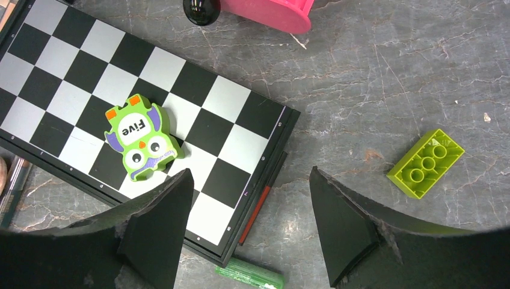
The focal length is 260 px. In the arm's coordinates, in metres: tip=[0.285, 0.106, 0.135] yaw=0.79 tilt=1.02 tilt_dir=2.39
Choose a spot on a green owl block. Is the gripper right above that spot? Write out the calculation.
Green owl block: pixel (139, 138)
Going straight down, the gripper lands at: (257, 176)
Error right in the image ≈ -0.104 m
Error up in the image ≈ 0.034 m
Image right, in the arm's axes = (cos(yaw), sin(yaw)) = (cos(0.79), sin(0.79)) = (0.704, 0.710)
Image up, in the arm's axes = (-sin(yaw), cos(yaw)) = (-0.710, 0.704)
Move = error right × image right + error up × image up = -0.104 × (0.704, 0.710) + 0.034 × (-0.710, 0.704) = (-0.097, -0.050) m
Target = tip + move = (0.285, 0.106) + (-0.097, -0.050) = (0.188, 0.056) m
Distance to move = √((-0.097)² + (-0.050)²) = 0.109 m
Lined up (within 0.02 m)? 0.109 ≥ 0.02, so no
